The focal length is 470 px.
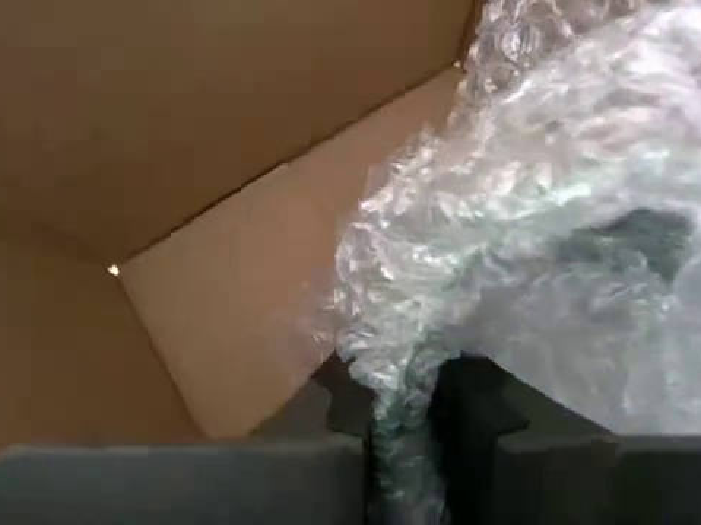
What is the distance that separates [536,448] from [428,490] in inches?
1.49

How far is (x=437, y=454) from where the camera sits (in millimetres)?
84

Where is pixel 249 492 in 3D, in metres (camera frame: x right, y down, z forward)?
(-0.007, 0.017, 0.034)

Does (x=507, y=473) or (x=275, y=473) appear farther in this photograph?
(x=507, y=473)

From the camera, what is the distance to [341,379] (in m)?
0.074

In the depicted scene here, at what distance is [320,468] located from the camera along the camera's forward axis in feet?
0.111

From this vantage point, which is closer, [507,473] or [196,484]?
[196,484]

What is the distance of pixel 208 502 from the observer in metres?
0.035

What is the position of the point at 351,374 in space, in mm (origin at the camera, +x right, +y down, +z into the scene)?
(0, 18, 76)

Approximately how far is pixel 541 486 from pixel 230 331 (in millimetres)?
223

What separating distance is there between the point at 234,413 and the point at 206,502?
22.5cm

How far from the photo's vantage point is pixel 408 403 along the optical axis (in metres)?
0.079

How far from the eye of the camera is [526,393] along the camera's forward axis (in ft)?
0.229

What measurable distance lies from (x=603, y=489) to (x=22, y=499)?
4.6 cm

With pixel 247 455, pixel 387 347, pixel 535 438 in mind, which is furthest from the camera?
pixel 387 347

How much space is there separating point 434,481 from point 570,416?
32 mm

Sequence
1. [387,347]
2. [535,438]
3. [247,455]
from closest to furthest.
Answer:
1. [247,455]
2. [535,438]
3. [387,347]

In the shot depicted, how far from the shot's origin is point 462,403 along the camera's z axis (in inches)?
2.80

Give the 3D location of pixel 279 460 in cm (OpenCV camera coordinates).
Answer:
(-0.5, 1.4, 3.4)

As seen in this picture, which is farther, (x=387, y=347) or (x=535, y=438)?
(x=387, y=347)

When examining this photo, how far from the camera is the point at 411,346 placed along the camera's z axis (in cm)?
7.7

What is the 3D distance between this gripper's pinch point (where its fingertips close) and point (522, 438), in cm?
5.2

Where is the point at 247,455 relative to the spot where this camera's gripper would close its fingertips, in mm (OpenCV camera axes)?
(-19, -5, -75)

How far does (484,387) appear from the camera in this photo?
0.236 feet

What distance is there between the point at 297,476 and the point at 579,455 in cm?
2.7
